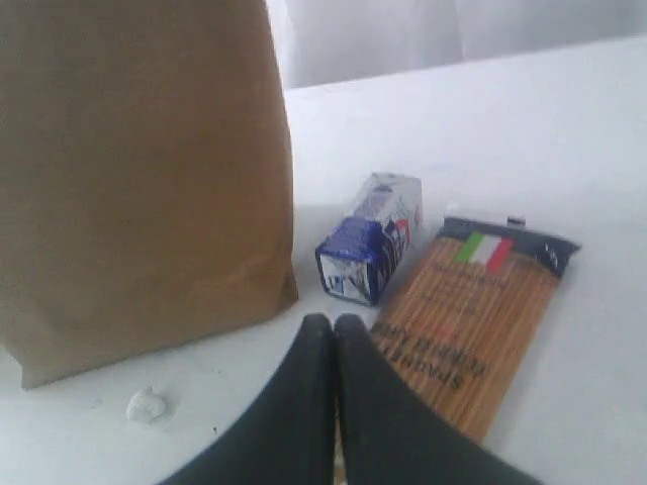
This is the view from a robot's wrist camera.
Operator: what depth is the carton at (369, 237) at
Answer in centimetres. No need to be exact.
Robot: 34 centimetres
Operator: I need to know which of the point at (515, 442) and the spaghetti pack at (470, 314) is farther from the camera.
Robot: the spaghetti pack at (470, 314)
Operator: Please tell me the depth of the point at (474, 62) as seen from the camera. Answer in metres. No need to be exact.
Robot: 0.66 metres
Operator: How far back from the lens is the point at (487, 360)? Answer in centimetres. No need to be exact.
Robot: 27 centimetres
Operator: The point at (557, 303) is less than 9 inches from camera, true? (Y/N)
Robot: N
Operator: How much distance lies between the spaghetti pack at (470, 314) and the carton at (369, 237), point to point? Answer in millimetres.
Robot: 83 millimetres
